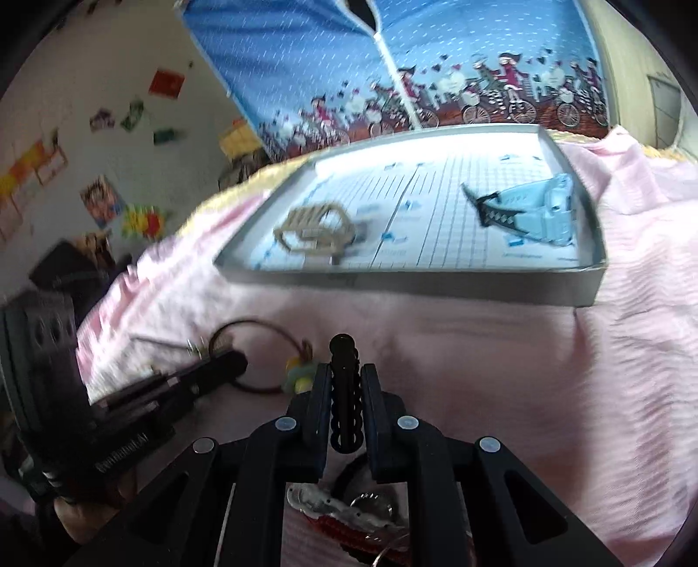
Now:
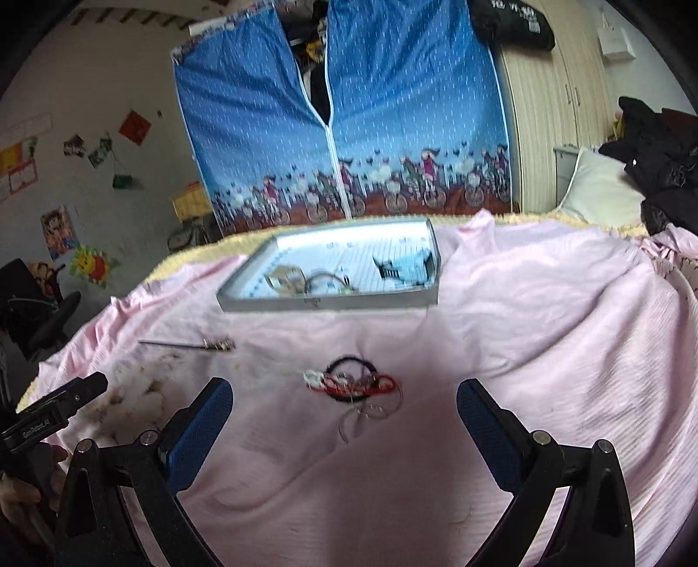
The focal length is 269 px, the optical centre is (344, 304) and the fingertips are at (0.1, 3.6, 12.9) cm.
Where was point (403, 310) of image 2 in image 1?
[524, 311]
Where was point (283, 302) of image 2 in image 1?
[302, 276]
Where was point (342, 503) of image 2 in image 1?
out of view
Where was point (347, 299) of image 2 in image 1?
[414, 277]
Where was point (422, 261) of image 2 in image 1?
[564, 201]
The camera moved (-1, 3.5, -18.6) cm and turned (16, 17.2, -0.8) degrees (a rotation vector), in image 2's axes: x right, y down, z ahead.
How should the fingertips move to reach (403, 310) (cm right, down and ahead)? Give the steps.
In image 1: (524, 311)
Lens distortion: large, but it has little effect on this depth
With the camera's turn undone = (524, 311) rotated by (-16, -17.2, 0.8) degrees = (428, 385)
Parallax in y = 385 - 310 = 75 px
Pixels from centre = 385 - 304 = 81 px
Depth = (focal length · move down - pixels from centre · move ahead) / parallax = (269 · 3.5 - 81 · (-18.6)) / 75 = (941.5 - (-1506.6)) / 75 = 2448.1 / 75 = 32.6 cm
Right of the camera = (x - centre x) · depth / focal length = (403 - 344) · 32.6 / 269 = 7.2 cm
Down from the camera = (y - centre y) · depth / focal length = (310 - 304) · 32.6 / 269 = 0.7 cm
Offset = (right, down, depth) - fingertips = (7.2, 0.7, 32.6) - (0.1, 3.6, 12.9) = (7.1, -2.9, 19.7) cm
Between the fingers? no
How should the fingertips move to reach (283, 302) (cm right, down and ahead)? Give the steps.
In image 1: (302, 276)
Lens distortion: small
With the camera's turn undone = (302, 276) rotated by (-16, -17.2, 0.8) degrees = (211, 352)
Parallax in x = 211 - 283 = -72 px
Pixels from centre = 211 - 344 = -133 px
Depth = (focal length · move right - pixels from centre · move ahead) / parallax = (269 · (-1) - (-133) · (-18.6)) / (-72) = (-269 - 2473.8) / (-72) = -2742.8 / (-72) = 38.1 cm
Right of the camera ≈ -8.9 cm
Down from the camera ≈ -0.3 cm
Offset = (right, down, depth) - fingertips = (-8.9, -0.3, 38.1) - (0.1, 3.6, 12.9) = (-9.0, -3.9, 25.2) cm
Between the fingers? no
